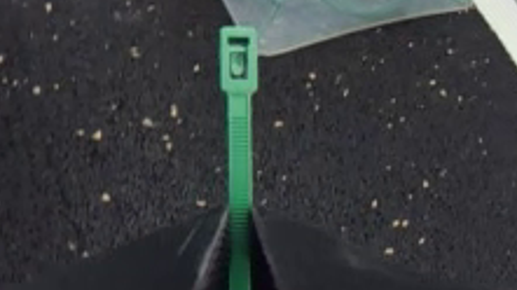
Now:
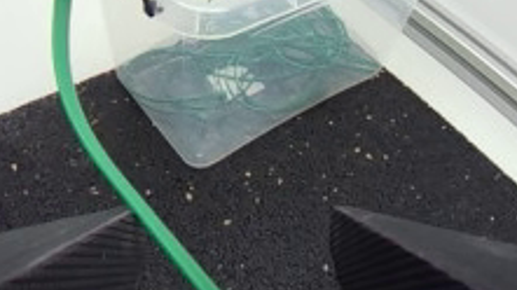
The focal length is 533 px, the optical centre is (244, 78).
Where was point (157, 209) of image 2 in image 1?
[203, 90]
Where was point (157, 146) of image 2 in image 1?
[218, 19]
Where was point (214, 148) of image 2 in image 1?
[280, 37]
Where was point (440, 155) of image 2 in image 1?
[513, 115]
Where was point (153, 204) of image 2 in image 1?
[199, 83]
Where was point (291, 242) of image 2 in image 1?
[343, 164]
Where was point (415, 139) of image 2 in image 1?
[491, 89]
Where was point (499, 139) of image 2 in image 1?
out of view
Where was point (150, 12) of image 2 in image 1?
out of view
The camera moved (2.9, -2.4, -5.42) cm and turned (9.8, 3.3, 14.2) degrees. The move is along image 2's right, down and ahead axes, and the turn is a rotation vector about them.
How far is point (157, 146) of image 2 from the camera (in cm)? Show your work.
Same point in image 1: (218, 19)
Lens distortion: small
With the camera's turn undone = (218, 19) rotated by (-9.8, -3.3, -14.2) degrees = (185, 121)
Shift in x = 185 - 157 = 28 px
Pixels from centre = 185 - 244 = -59 px
Depth = (focal length * move right - pixels from centre * move ahead) / shift = (533 * 2.9 - (-59) * (-5.42)) / 28 = (1545.7 - 319.78) / 28 = 1225.92 / 28 = 43.8 cm
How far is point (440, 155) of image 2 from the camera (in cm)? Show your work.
Same point in image 1: (513, 115)
Lens distortion: too large to triangulate
Depth: about 45.5 cm
